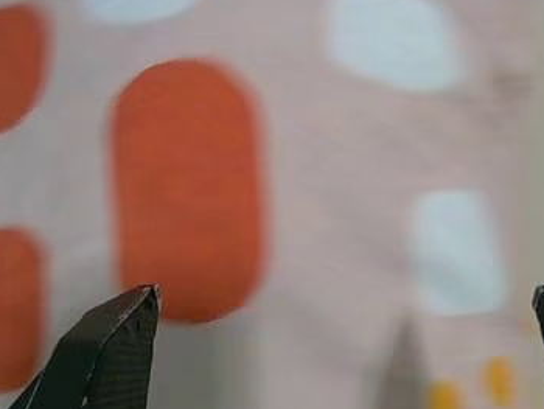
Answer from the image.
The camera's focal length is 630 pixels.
**Depth estimate for point x=6, y=101, please. (in m) Just the number.**
0.198

**dist point x=411, y=372 to point x=454, y=374 (m)? Just the number.**
0.015

**What is the depth value of point x=439, y=140 (m)? Just the number.**
0.186

**What's the distance to point x=454, y=374 from the camera position (m)? Just the number.**
0.172

**What's the distance between point x=238, y=330 and point x=439, y=140 (m)? Just the number.**
0.082

**Which one is less deep in the scene, point x=471, y=58 or point x=411, y=372?**
point x=411, y=372

